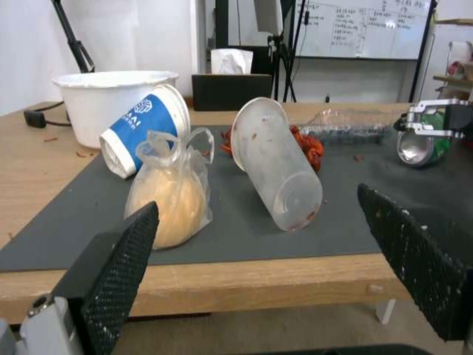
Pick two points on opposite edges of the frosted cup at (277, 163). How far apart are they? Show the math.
Physical span: about 6.6 cm
Endpoints: (249, 178), (302, 150)
Apparent span = sqrt((302 - 249)^2 + (178 - 150)^2) = 60 px
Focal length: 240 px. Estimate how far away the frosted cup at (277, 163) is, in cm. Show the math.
Distance = focal length * physical span / apparent span = 240 * 6.6 / 60 = 26.4 cm
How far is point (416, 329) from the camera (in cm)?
110.7
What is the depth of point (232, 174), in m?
0.373
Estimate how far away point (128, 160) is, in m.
0.339
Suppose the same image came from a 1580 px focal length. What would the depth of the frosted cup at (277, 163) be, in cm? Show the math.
Distance = focal length * physical span / apparent span = 1580 * 6.6 / 60 = 173.8 cm
